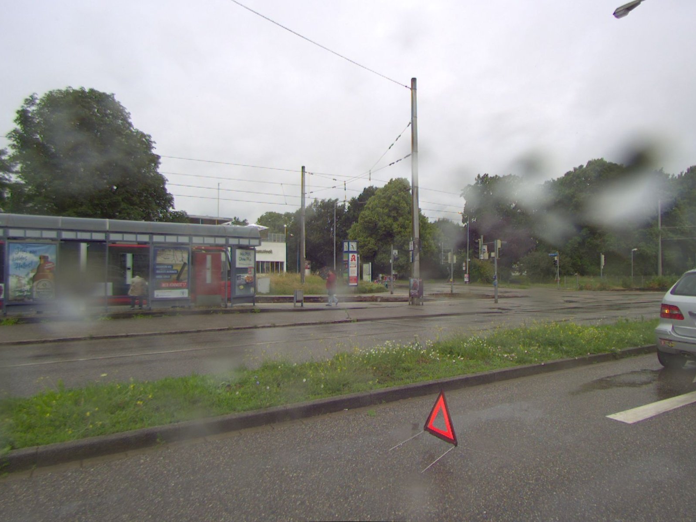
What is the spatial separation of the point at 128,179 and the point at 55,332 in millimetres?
40082

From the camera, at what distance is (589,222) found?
6012cm

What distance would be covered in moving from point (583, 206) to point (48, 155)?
2544 inches

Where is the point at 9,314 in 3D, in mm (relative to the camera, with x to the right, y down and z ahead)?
(-9915, 1517, 12711)

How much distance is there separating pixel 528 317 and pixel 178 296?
1188 cm

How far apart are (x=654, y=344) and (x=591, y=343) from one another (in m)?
1.02

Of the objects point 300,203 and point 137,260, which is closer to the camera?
point 137,260

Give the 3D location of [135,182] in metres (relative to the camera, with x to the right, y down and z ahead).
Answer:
(-21.25, -7.53, 43.24)

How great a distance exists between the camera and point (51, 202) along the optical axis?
128ft

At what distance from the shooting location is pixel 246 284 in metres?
17.1

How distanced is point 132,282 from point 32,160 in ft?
112

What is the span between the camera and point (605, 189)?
2223 inches

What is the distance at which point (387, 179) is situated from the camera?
72.2 meters

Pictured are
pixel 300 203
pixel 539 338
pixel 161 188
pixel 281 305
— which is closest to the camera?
pixel 539 338

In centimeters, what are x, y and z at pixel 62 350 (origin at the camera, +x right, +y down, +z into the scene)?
(-876, 266, 1330)

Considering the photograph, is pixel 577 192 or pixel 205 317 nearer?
pixel 205 317

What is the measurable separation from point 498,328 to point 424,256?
231 feet

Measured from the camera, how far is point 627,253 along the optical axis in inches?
2189

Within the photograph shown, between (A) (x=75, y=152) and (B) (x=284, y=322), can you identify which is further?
(A) (x=75, y=152)

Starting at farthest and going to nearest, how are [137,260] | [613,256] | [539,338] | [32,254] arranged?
[613,256], [137,260], [32,254], [539,338]

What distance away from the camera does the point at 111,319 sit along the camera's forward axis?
45.6 feet

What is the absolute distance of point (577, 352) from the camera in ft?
22.8

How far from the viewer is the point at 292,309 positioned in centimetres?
1624
